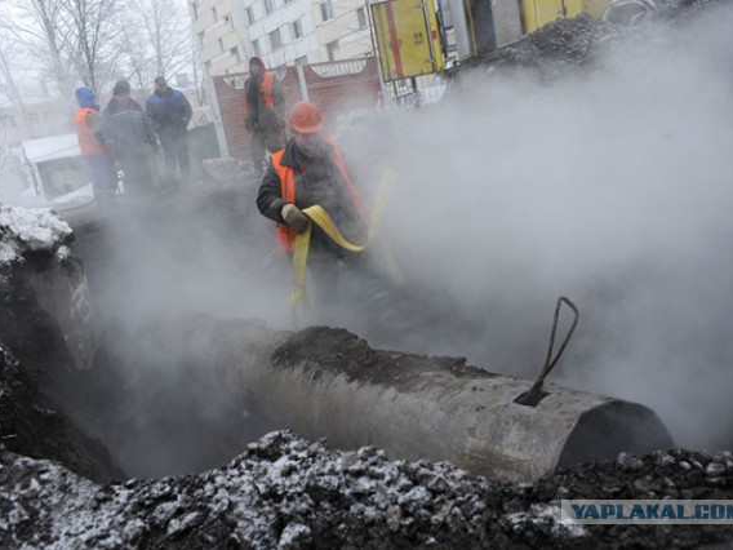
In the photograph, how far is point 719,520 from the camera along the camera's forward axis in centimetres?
165

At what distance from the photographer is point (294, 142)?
4.64 metres

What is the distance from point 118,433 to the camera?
450 cm

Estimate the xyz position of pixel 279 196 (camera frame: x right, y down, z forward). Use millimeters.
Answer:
(-693, -622, 4705)

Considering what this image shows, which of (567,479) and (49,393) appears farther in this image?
(49,393)

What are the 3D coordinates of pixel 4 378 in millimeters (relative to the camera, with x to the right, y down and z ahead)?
(-1790, 514, 2924)

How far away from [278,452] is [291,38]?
109 feet

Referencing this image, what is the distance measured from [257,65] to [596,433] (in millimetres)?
7614

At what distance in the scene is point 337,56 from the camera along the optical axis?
98.1ft

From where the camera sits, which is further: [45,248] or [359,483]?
[45,248]

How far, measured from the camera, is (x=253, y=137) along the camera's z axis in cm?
911

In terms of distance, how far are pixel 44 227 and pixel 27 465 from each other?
9.48ft

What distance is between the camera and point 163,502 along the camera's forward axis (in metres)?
1.97

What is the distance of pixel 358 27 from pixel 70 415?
27.4 m

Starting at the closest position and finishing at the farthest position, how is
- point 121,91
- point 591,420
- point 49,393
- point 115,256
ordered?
point 591,420 → point 49,393 → point 115,256 → point 121,91

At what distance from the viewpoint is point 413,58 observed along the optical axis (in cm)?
950

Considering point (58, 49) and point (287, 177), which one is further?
point (58, 49)

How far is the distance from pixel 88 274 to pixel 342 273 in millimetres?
2847

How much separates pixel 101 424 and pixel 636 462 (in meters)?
3.87

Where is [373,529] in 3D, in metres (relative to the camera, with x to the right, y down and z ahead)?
(0.02, 0.76, 1.76)

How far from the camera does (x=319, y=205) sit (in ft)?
15.1

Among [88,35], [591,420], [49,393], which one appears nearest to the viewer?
[591,420]

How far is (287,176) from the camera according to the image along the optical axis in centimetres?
466
